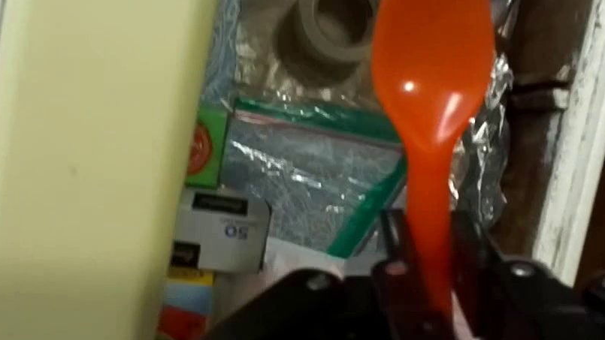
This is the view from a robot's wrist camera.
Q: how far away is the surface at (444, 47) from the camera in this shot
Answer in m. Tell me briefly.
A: Its depth is about 0.156 meters.
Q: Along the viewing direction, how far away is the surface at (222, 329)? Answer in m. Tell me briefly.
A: I'd say 0.104 meters.
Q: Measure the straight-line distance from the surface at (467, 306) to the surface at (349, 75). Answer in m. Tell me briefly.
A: 0.247 meters
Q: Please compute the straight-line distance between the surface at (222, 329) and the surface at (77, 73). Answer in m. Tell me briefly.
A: About 0.089 meters, straight-line.
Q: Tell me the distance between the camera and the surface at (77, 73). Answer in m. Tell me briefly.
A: Estimated at 0.155 meters.
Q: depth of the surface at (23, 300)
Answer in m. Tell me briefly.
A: Looks like 0.159 meters.
